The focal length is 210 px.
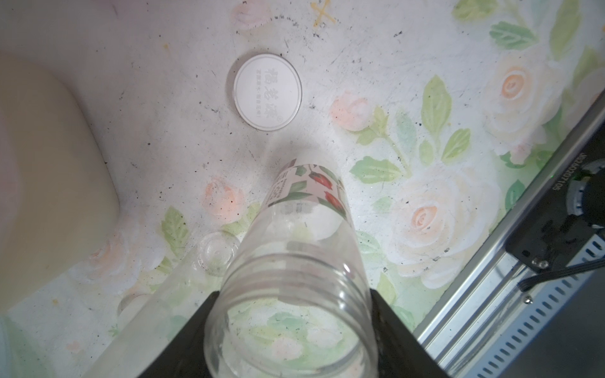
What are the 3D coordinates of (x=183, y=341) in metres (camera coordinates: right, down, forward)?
(-0.037, 0.045, 0.067)

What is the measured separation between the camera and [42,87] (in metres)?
0.166

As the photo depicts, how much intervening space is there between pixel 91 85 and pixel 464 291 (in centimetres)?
46.7

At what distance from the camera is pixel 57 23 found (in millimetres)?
186

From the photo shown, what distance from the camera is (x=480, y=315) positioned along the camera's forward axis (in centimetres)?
28.5

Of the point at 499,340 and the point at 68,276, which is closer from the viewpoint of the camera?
the point at 68,276

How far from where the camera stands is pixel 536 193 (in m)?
0.250

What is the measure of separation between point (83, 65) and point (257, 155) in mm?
181

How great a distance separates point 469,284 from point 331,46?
30.7cm

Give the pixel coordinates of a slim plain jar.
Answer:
(215, 253)

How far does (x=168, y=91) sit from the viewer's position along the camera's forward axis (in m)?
0.204

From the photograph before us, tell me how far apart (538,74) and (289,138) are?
0.261 meters

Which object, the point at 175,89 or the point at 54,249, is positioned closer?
the point at 54,249

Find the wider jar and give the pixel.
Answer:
(304,229)

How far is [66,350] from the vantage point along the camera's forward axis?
0.257 m

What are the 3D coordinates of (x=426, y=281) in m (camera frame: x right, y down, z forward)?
(0.150, 0.105, 0.268)

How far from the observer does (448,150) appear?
9.24 inches

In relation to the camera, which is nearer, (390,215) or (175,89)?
(175,89)

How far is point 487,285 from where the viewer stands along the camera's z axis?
27.7 centimetres
